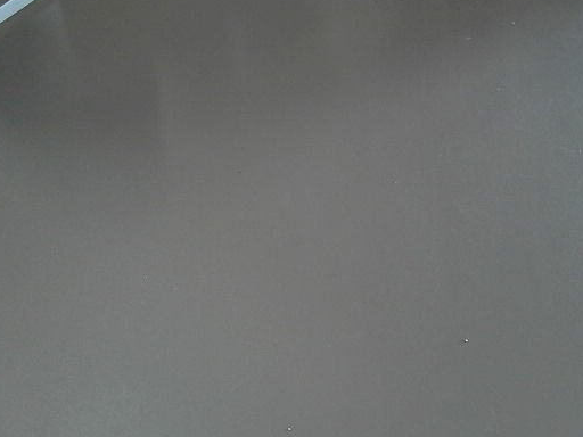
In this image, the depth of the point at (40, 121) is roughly 36.7 cm.
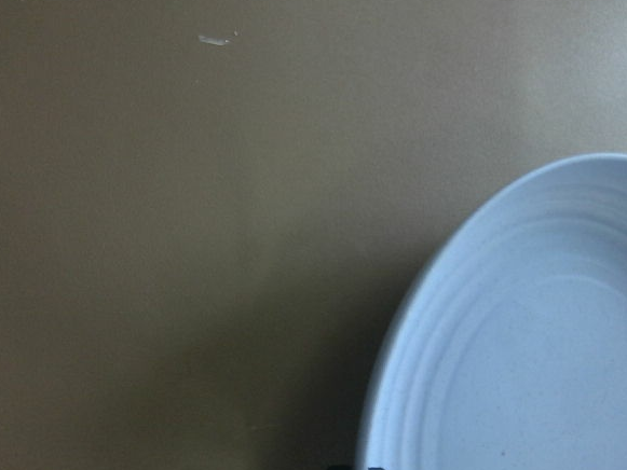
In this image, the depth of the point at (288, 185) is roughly 18.9 cm.
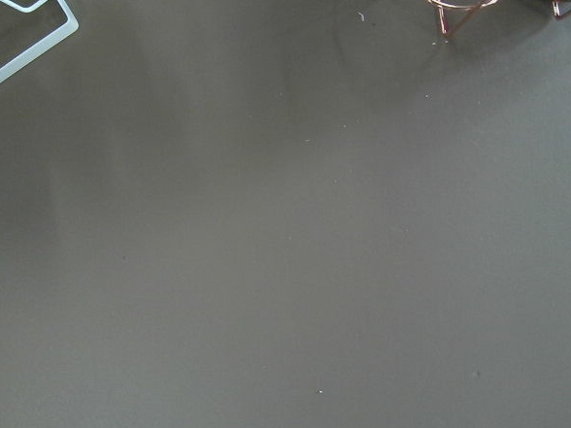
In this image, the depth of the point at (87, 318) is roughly 37.8 cm.
